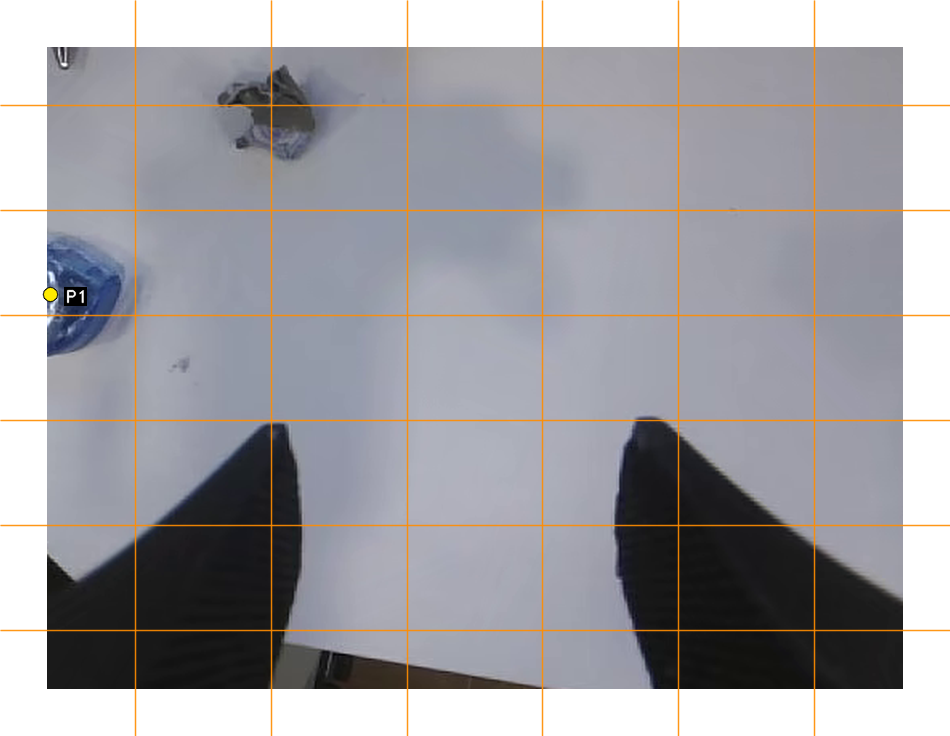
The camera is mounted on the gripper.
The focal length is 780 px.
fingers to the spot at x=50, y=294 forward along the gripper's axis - 0.163 m
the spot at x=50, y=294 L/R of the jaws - left
